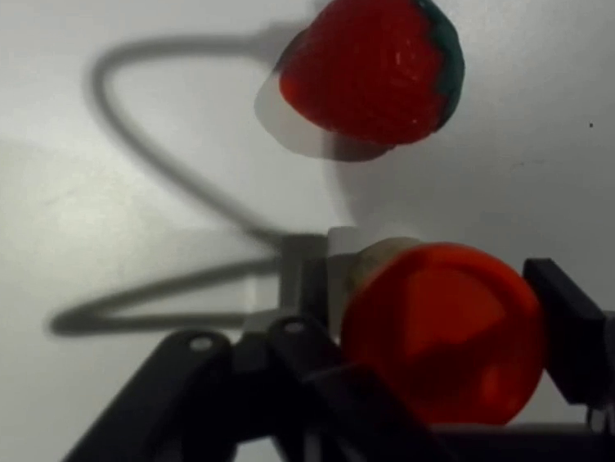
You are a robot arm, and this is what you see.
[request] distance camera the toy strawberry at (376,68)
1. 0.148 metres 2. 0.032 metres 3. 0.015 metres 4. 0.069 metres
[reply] 1
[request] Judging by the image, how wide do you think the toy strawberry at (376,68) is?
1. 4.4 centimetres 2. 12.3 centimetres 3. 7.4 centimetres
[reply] 1
